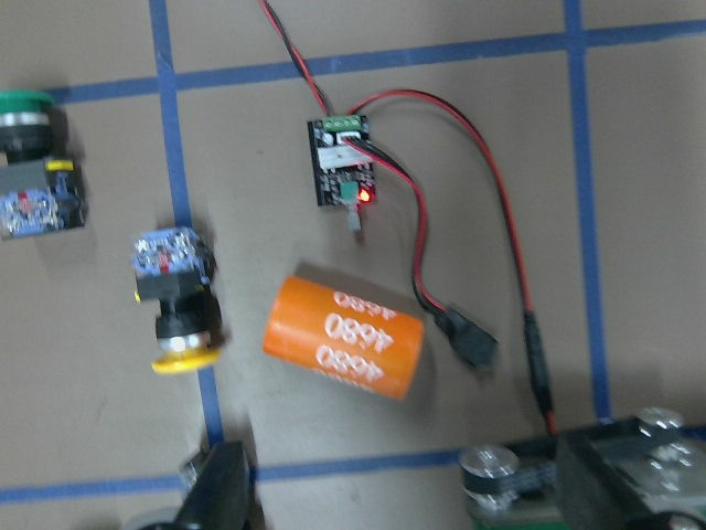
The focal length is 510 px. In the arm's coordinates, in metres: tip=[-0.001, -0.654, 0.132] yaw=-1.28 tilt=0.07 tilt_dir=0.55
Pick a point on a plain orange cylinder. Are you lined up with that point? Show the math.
Plain orange cylinder: pixel (361, 342)
Going straight down, the gripper lands at: (385, 367)
Offset right in the picture ≈ -0.013 m
Offset up in the picture ≈ 0.013 m
Picture right, in the arm's axes = (cos(yaw), sin(yaw)) = (cos(-1.28), sin(-1.28)) = (0.287, -0.958)
Picture up, in the arm's axes = (-sin(yaw), cos(yaw)) = (0.958, 0.287)
Move = offset right × picture right + offset up × picture up = -0.013 × (0.287, -0.958) + 0.013 × (0.958, 0.287) = (0.009, 0.016) m
New position = tip + move = (-0.001, -0.654) + (0.009, 0.016) = (0.008, -0.638) m
Length of the move = √(0.009² + 0.016²) = 0.018 m
Lined up (within 0.02 m)? 0.018 < 0.02, so yes
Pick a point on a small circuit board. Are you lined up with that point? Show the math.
Small circuit board: pixel (339, 165)
Going straight down, the gripper lands at: (385, 367)
Offset right in the picture ≈ -0.024 m
Offset up in the picture ≈ 0.111 m
Picture right, in the arm's axes = (cos(yaw), sin(yaw)) = (cos(-1.28), sin(-1.28)) = (0.287, -0.958)
Picture up, in the arm's axes = (-sin(yaw), cos(yaw)) = (0.958, 0.287)
Move = offset right × picture right + offset up × picture up = -0.024 × (0.287, -0.958) + 0.111 × (0.958, 0.287) = (0.099, 0.055) m
New position = tip + move = (-0.001, -0.654) + (0.099, 0.055) = (0.098, -0.599) m
Length of the move = √(0.099² + 0.055²) = 0.113 m
Lined up (within 0.02 m)? 0.113 ≥ 0.02, so no
